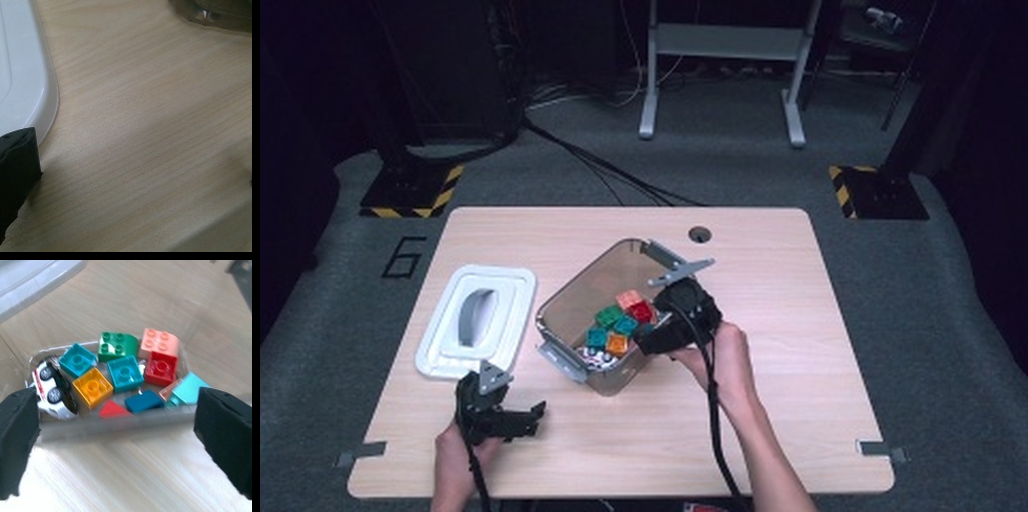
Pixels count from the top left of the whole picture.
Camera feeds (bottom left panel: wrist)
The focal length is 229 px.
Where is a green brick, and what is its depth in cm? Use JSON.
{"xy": [117, 345], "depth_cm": 26.9}
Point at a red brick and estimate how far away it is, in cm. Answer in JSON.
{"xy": [161, 368], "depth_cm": 26.0}
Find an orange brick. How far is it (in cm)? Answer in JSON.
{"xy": [92, 387], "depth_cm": 25.6}
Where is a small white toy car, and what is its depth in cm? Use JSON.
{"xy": [50, 390], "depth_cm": 22.3}
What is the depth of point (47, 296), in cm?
33.4
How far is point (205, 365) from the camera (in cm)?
24.9
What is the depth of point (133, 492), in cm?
22.6
